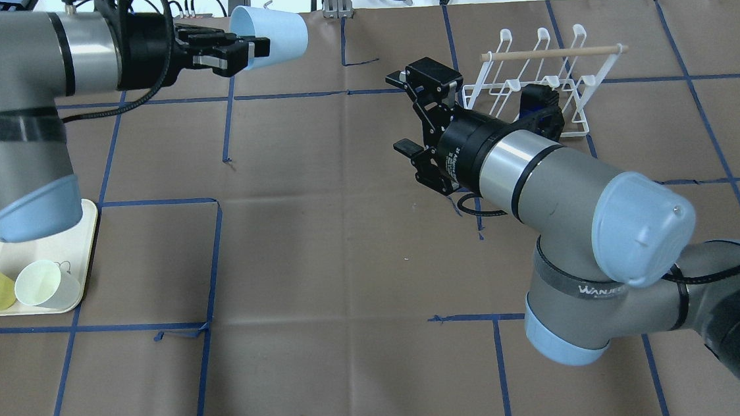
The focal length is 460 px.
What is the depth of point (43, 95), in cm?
40.3
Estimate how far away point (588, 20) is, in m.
1.033
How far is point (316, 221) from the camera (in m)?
0.865
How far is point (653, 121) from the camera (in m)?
0.912
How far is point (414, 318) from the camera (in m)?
0.780
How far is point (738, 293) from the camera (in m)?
0.367
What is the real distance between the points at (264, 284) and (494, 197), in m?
0.514
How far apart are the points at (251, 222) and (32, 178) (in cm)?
49.1
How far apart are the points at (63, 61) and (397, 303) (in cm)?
60.0
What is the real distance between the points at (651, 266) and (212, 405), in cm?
65.6
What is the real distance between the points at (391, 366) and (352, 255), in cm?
20.0
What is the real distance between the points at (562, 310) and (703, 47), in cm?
93.8
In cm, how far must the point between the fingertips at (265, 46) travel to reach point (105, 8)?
18.7
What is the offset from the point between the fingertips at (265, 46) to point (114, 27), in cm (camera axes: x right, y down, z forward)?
-11.8, 3.1, -14.3
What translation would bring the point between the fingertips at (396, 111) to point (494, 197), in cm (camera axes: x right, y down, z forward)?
6.9, 10.8, -15.2
